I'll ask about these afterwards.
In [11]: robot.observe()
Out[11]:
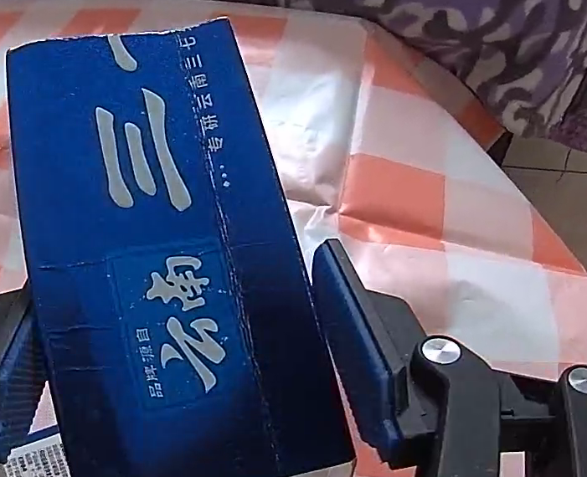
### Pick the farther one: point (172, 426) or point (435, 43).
Point (435, 43) is further away.

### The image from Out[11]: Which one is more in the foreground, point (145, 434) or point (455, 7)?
Point (145, 434) sits closer.

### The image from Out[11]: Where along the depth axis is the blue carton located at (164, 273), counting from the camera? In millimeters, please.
Roughly 99 millimetres from the viewpoint.

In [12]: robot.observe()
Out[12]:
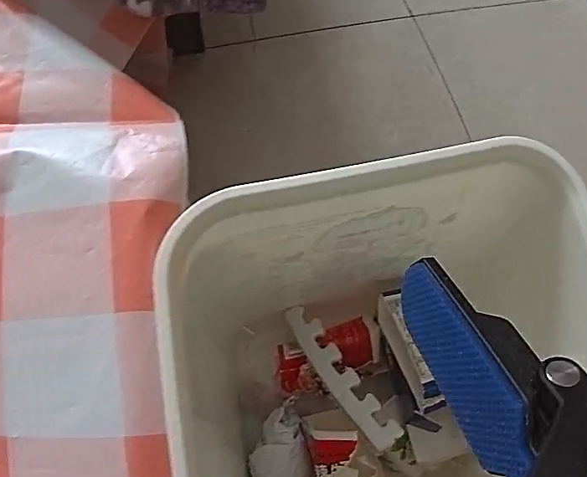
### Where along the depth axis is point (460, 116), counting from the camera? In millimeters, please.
Roughly 564 millimetres.

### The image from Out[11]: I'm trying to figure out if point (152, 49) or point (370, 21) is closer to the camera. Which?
Point (152, 49) is closest.

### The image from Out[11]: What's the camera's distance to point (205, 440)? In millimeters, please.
Estimated at 94 millimetres.

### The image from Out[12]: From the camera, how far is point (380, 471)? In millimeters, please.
Maybe 396 millimetres.

